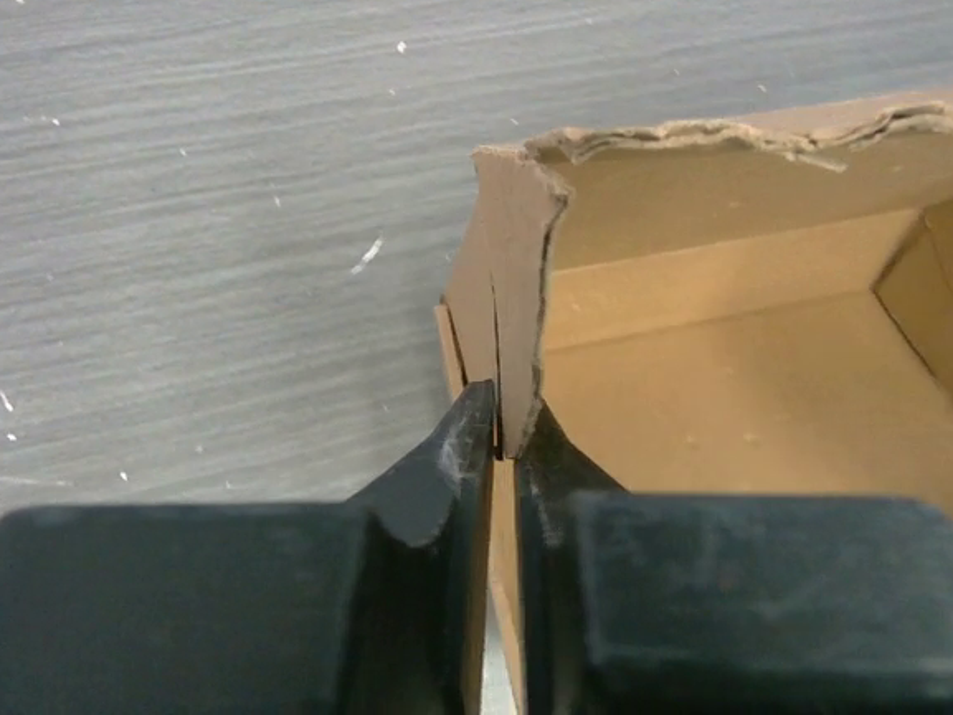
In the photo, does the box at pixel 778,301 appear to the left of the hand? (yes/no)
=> no
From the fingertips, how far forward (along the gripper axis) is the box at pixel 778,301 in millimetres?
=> 155mm
